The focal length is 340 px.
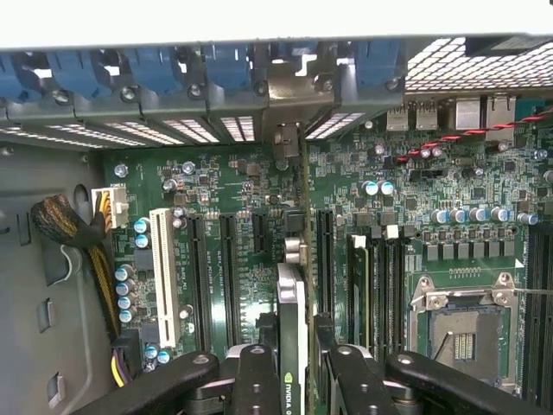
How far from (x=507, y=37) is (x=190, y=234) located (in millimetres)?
185

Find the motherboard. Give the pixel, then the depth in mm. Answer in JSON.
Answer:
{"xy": [242, 186], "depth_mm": 220}

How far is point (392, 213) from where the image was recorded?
0.222m

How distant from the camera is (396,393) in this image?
95 mm

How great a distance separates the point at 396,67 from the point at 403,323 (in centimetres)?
18.5

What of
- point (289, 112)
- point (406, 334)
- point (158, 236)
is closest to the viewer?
point (289, 112)

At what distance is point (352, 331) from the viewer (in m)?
0.230

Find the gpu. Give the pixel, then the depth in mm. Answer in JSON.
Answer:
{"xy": [293, 316], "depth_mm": 142}

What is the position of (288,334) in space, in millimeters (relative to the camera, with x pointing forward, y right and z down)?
(142, 5, 51)

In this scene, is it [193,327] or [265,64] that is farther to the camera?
[193,327]

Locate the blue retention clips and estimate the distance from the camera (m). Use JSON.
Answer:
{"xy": [156, 69], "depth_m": 0.093}

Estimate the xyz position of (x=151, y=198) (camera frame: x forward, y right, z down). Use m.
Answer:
(0.218, -0.080, -0.008)

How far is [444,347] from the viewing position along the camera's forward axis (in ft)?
0.760

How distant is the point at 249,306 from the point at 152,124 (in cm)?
14.1

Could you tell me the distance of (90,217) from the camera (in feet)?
0.670

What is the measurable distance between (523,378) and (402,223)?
5.68 inches

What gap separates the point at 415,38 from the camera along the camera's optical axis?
68mm

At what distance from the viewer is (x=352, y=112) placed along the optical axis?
12.4 cm

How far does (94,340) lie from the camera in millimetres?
206

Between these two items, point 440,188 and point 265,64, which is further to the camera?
point 440,188
